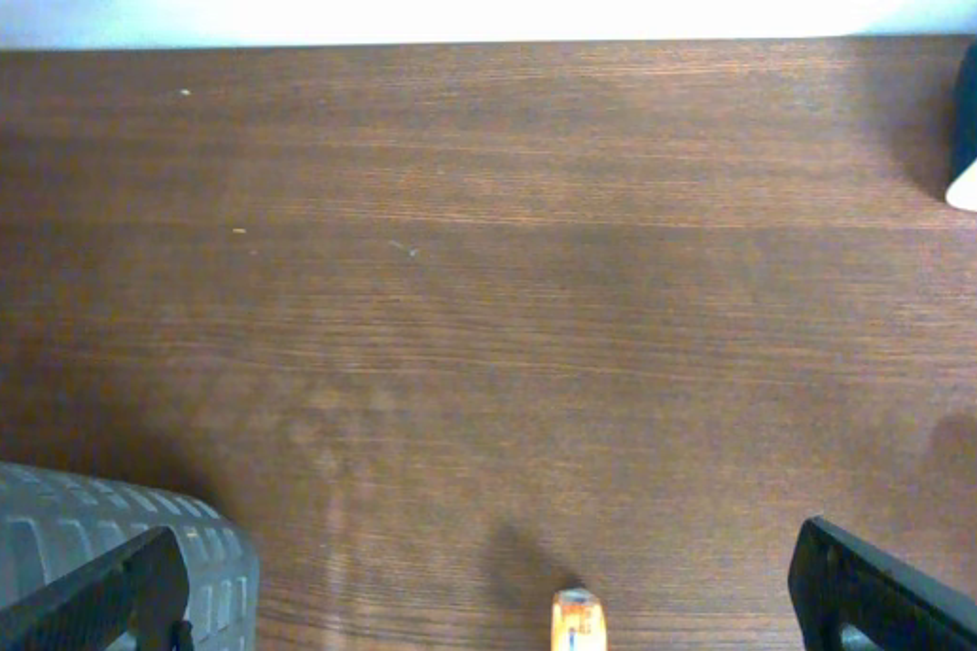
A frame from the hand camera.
Prompt: Give me the depth of the grey perforated basket at pixel 0,523. (Unit: centimetres) Tell me briefly.
Response: 17.8 cm.

Prompt: Please say if the grey perforated basket at pixel 0,523 is on the left or right of the tool. Tell me briefly.
Response: Left for the grey perforated basket at pixel 0,523.

